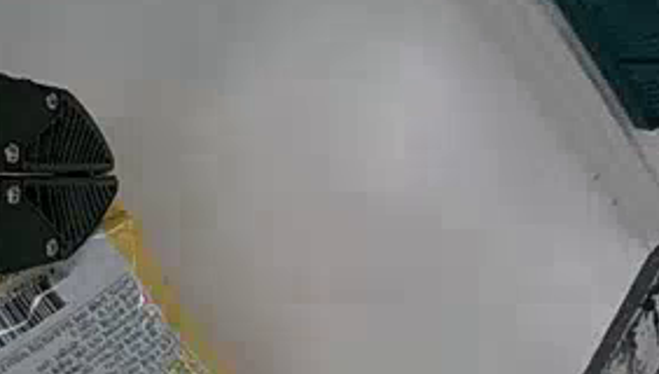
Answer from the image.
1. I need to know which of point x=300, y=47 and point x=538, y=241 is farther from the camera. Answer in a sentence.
Point x=538, y=241 is deeper.
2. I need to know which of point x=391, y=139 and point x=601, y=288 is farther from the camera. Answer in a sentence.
Point x=601, y=288 is deeper.
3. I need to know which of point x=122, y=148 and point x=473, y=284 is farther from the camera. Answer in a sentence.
Point x=473, y=284 is deeper.
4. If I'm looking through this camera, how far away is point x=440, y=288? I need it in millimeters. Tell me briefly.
398 mm from the camera.
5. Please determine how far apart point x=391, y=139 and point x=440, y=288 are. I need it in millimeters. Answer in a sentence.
I get 129 mm.
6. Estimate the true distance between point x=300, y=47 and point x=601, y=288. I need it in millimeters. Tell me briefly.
About 401 mm apart.
